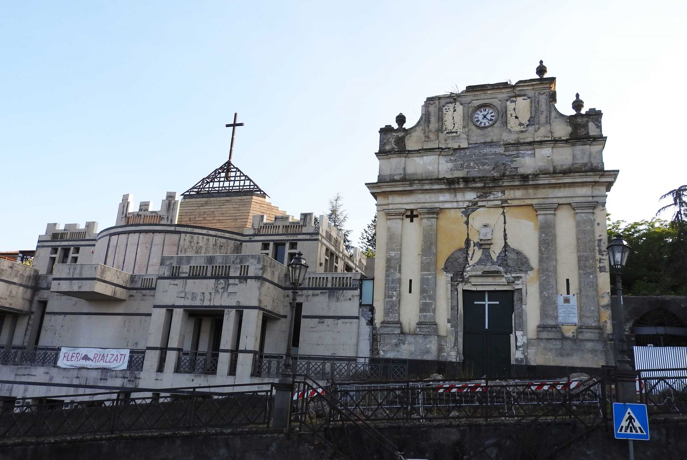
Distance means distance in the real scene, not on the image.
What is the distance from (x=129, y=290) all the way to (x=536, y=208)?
19.5 m

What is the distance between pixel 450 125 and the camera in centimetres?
2494

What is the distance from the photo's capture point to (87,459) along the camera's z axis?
14.1 m

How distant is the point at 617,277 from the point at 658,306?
10127mm

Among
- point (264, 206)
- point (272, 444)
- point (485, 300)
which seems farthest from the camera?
point (264, 206)

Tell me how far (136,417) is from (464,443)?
8.03 meters

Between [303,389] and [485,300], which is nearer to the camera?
[303,389]

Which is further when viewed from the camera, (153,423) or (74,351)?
(74,351)

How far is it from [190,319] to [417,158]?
12.5 m

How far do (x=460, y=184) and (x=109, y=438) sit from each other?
15867 mm

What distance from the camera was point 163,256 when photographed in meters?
25.8

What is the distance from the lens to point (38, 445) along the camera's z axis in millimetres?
14641

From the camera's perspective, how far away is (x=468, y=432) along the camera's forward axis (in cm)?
1312

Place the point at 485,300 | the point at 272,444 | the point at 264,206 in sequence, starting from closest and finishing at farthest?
the point at 272,444, the point at 485,300, the point at 264,206

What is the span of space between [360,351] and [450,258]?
5317 mm

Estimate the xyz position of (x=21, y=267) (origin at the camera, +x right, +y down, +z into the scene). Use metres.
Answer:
(-16.96, 1.97, 30.64)

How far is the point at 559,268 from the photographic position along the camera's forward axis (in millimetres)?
22156

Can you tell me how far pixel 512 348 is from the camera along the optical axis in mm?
21766

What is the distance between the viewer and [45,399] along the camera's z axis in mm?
25422

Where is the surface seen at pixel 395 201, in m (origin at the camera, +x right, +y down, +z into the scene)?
(2.19, -1.20, 24.64)

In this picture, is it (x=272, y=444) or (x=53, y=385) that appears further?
(x=53, y=385)

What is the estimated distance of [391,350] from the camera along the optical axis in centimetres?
2281

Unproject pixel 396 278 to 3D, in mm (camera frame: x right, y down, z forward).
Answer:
(2140, 1974, 23656)
